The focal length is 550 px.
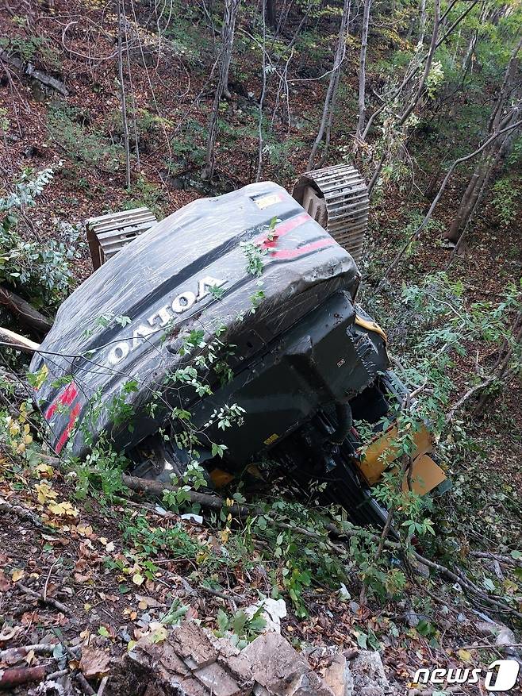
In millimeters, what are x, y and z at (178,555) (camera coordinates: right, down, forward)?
(-459, 1150, 3027)

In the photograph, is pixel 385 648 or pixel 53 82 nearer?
pixel 385 648

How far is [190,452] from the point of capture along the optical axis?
10.9 ft

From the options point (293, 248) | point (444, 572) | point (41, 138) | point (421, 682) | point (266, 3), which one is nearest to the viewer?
point (421, 682)

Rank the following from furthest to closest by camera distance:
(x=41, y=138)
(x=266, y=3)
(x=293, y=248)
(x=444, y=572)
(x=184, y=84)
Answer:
(x=266, y=3), (x=184, y=84), (x=41, y=138), (x=444, y=572), (x=293, y=248)

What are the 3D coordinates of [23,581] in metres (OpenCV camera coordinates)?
(-1.02, 1.00, 2.34)

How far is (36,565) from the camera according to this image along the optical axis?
8.13 feet

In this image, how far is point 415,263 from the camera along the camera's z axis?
1310cm

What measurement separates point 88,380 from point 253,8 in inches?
644

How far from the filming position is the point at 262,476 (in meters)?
4.25

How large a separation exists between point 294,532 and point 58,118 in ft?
33.4

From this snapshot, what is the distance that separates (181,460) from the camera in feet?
11.3

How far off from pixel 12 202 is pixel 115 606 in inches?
166

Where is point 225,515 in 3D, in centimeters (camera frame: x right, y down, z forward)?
(-23, 111, 363)

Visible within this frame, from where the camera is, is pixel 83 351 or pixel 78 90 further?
pixel 78 90

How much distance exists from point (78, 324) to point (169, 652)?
249 cm

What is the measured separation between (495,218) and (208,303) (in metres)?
13.9

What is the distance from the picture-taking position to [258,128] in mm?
13797

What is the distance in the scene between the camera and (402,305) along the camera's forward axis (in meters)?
7.78

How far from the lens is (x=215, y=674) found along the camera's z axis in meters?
2.03

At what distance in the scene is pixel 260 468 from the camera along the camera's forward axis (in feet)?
13.8

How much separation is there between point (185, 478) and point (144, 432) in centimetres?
43

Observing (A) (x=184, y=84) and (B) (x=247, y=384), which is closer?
(B) (x=247, y=384)
